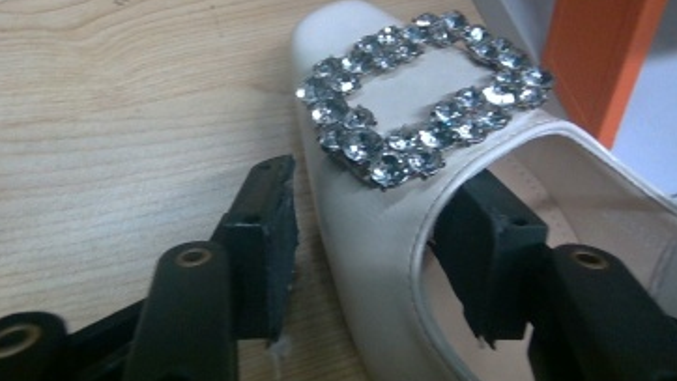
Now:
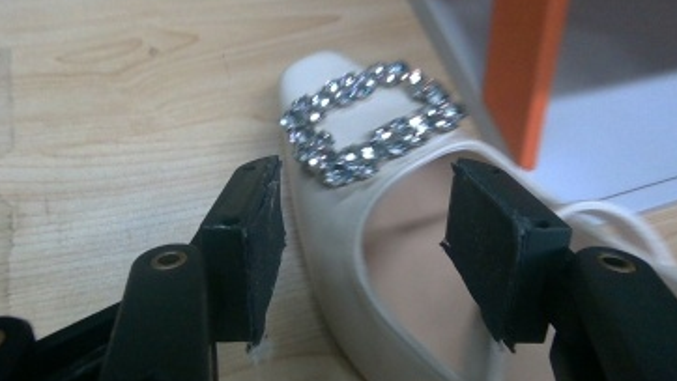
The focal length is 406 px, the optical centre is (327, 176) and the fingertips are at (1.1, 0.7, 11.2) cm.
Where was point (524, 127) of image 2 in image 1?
[608, 97]
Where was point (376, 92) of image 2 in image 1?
[426, 53]
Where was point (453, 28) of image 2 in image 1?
out of view
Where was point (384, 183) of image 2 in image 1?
[454, 179]
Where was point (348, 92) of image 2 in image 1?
[390, 53]
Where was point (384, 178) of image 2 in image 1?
[453, 172]
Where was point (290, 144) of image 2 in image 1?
[312, 125]
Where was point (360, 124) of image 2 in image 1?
[409, 96]
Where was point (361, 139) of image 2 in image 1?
[415, 117]
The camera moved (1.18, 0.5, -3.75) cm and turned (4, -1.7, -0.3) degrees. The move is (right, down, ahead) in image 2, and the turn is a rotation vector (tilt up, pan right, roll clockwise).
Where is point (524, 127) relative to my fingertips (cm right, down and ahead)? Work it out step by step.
Same point in image 1: (608, 97)
Lens distortion: small
Without the rotation = (608, 97) rotated by (-4, 1.7, 0.3) degrees = (623, 126)
Disparity in x = 623 - 524 = 99 px
Pixels from centre = 623 - 327 = 296 px
Depth = (focal length × move right - pixels from centre × move ahead) / disparity = (406 × 1.18 - 296 × (-3.75)) / 99 = (479.08 - (-1110)) / 99 = 1589.08 / 99 = 16.1 cm
Right of the camera = (x - centre x) × depth / focal length = (524 - 327) × 16.1 / 406 = 7.8 cm
Down from the camera = (y - centre y) × depth / focal length = (127 - 176) × 16.1 / 406 = -1.9 cm
Offset = (right, down, depth) - fingertips = (7.8, -1.9, 16.1) - (1.1, 0.7, 11.2) = (6.7, -2.6, 4.9) cm
Between the fingers? no
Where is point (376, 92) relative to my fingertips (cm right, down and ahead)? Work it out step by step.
Same point in image 1: (426, 53)
Lens distortion: small
Without the rotation = (426, 53) rotated by (-4, 1.7, 0.3) degrees = (437, 83)
Disparity in x = 437 - 376 = 61 px
Pixels from centre = 437 - 327 = 110 px
Depth = (focal length × move right - pixels from centre × move ahead) / disparity = (406 × 1.18 - 110 × (-3.75)) / 61 = (479.08 - (-412.5)) / 61 = 891.58 / 61 = 14.6 cm
Right of the camera = (x - centre x) × depth / focal length = (376 - 327) × 14.6 / 406 = 1.8 cm
Down from the camera = (y - centre y) × depth / focal length = (92 - 176) × 14.6 / 406 = -3.0 cm
Offset = (right, down, depth) - fingertips = (1.8, -3.0, 14.6) - (1.1, 0.7, 11.2) = (0.7, -3.7, 3.4) cm
Between the fingers? no
